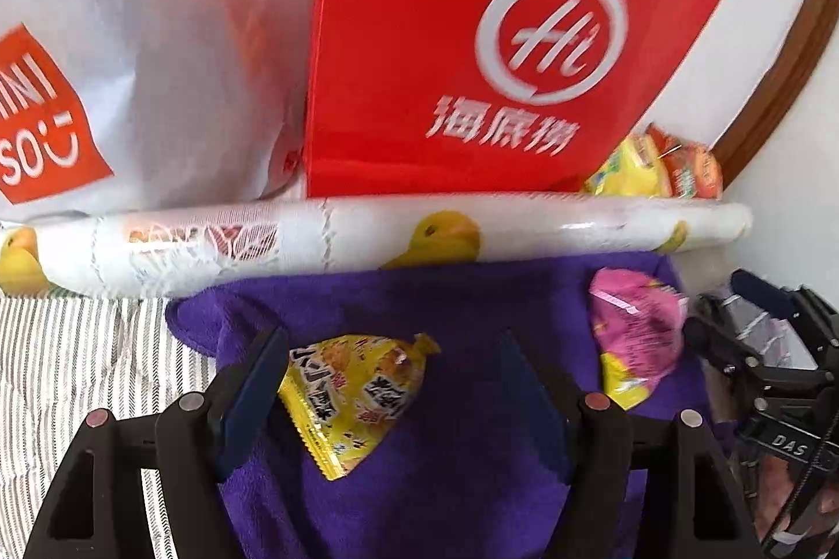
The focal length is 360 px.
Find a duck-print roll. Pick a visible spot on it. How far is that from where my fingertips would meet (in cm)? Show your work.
Where the fingertips would meet: pixel (393, 329), depth ≈ 13.1 cm
Duck-print roll: pixel (341, 236), depth ≈ 16.4 cm
Ahead = object depth - fingertip depth = 16.4 - 13.1 = 3.3 cm
Right of the fingertips ≈ -2.4 cm
Down from the fingertips ≈ -3.5 cm
Distance = √(ahead² + right² + down²) = √(3.3² + (-2.4)² + (-3.5)²) = 5.4 cm
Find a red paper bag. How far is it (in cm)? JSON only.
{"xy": [503, 26], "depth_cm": 13.4}
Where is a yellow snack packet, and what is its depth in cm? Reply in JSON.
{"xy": [352, 389], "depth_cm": 14.2}
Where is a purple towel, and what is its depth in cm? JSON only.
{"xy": [447, 488], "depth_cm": 15.5}
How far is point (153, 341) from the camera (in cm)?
16.5
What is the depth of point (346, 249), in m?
0.167
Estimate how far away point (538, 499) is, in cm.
15.7
